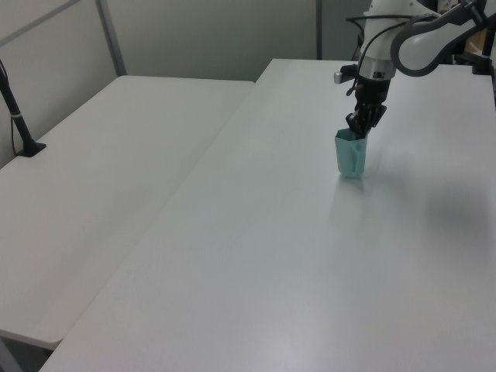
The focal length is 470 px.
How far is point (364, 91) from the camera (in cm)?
109.4
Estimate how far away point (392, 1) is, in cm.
96.8
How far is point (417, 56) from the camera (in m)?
0.910
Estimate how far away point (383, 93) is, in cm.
109.0
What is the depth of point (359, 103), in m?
1.115
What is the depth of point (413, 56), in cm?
91.3
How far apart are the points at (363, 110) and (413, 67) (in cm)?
20.5
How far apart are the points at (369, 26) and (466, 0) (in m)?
0.208
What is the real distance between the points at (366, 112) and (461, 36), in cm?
29.5
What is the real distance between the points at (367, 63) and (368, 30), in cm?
7.1
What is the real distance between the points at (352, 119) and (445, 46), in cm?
28.1
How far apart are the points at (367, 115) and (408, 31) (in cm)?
25.7
